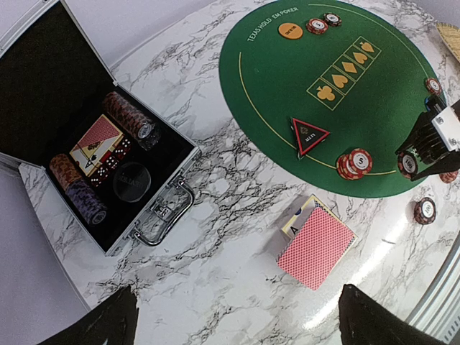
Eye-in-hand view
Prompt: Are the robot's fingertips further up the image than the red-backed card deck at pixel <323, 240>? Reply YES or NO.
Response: NO

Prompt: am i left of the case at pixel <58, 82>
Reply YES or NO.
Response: NO

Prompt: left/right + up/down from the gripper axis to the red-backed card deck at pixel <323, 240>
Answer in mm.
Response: right 110 mm and down 102 mm

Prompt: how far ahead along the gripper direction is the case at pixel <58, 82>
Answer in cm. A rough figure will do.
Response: 23 cm

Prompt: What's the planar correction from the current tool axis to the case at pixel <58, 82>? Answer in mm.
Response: left 246 mm and up 100 mm

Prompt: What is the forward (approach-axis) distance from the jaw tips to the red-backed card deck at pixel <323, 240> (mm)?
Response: 162 mm

